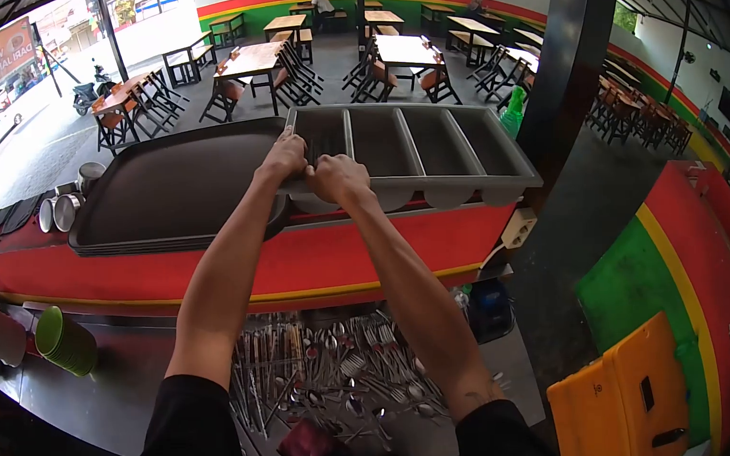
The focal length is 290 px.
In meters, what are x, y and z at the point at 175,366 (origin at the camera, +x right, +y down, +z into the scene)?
(-0.174, 0.134, 0.211)

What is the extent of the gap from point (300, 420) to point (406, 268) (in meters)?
0.560

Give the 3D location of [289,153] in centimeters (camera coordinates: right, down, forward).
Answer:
(-11.7, -11.7, 43.9)

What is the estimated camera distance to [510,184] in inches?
19.41

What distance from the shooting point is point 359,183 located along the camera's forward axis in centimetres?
40.6

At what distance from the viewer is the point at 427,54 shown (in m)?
2.913

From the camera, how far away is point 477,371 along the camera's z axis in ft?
0.898

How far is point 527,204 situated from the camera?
622 millimetres

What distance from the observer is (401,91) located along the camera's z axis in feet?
11.882

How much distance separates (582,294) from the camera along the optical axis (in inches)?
72.07

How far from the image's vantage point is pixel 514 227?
2.122ft

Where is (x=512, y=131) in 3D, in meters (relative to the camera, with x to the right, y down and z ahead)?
(0.368, -0.231, 0.631)

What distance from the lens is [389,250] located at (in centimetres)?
35.4
